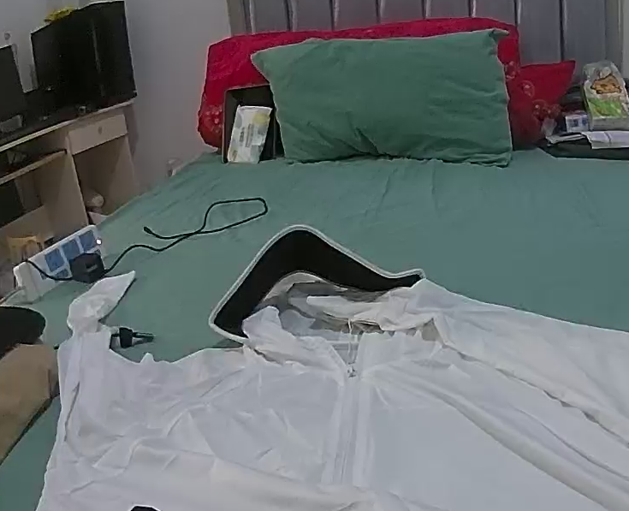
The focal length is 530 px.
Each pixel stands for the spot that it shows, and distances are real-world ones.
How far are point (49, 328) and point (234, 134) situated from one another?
0.976m

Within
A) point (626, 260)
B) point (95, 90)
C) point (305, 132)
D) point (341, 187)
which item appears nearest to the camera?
point (626, 260)

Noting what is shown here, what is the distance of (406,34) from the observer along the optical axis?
58.25 inches

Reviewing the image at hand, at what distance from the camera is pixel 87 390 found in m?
0.527

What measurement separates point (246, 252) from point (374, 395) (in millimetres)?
457

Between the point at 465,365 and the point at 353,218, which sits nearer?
the point at 465,365

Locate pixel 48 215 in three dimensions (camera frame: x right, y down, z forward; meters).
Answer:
(-1.101, -0.212, 1.976)

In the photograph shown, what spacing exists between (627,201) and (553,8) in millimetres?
1125

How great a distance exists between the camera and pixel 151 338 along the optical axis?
647mm

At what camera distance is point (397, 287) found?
59.8 cm

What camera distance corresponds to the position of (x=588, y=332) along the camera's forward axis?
491 millimetres

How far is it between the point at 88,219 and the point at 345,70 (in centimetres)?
119.4

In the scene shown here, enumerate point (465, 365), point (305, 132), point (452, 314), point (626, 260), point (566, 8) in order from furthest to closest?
point (566, 8) → point (305, 132) → point (626, 260) → point (452, 314) → point (465, 365)

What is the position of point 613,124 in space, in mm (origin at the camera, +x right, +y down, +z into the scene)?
(789, -398, 1246)

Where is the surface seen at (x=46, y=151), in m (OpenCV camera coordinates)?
(-1.027, -0.436, 1.805)

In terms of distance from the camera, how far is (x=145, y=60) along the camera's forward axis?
2.093 m

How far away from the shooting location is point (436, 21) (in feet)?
4.939

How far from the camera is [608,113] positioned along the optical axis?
4.130 ft

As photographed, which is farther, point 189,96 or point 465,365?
point 189,96

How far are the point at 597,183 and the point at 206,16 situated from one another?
1.652m

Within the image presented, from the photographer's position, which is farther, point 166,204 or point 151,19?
point 151,19

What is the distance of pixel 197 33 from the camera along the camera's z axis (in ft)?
6.614

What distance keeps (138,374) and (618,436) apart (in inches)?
19.00
